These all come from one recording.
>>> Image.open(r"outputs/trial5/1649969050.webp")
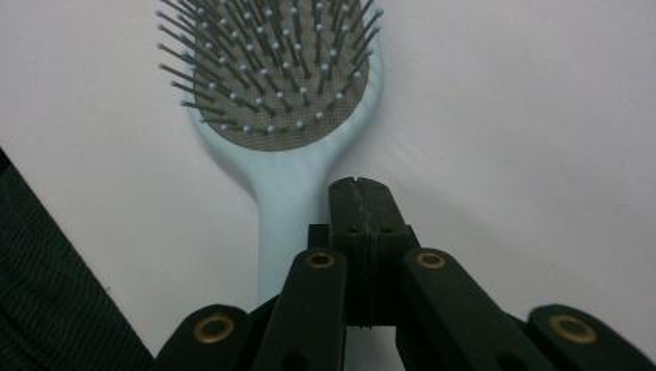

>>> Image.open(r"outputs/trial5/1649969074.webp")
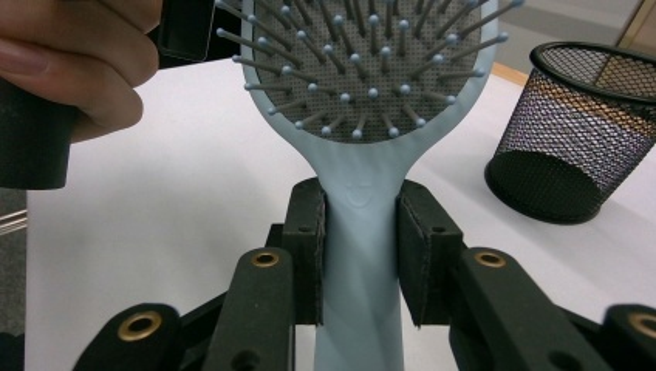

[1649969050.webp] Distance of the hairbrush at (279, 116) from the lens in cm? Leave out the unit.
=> 9.9
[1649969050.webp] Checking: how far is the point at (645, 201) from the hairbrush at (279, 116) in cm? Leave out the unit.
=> 13.7
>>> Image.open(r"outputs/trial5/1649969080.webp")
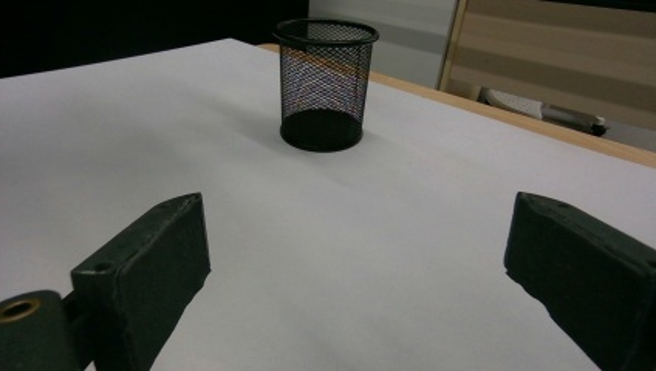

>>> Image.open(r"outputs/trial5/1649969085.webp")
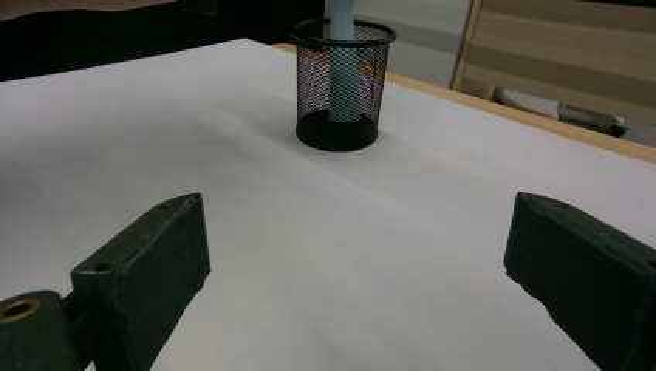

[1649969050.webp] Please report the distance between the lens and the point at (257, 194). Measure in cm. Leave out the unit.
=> 10.0
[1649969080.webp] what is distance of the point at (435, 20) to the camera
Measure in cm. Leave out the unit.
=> 132.6
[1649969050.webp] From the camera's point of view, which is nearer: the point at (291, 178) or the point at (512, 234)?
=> point at (291, 178)
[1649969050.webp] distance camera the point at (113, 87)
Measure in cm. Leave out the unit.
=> 13.8
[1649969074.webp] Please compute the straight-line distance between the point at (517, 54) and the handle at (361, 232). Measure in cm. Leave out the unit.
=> 157.6
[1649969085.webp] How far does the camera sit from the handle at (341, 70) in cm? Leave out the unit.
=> 26.6
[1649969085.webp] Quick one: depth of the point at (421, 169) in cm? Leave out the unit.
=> 29.2
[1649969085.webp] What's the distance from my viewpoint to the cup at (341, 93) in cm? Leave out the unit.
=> 27.9
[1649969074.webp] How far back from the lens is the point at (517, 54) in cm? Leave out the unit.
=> 135.3
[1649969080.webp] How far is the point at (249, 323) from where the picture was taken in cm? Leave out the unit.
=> 16.9
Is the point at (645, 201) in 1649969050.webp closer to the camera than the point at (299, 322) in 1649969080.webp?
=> Yes.
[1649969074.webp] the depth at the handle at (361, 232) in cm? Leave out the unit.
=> 8.9
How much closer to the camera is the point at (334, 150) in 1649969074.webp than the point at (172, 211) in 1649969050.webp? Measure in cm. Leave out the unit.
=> 4.0
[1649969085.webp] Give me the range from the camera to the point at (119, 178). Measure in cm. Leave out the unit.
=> 26.6
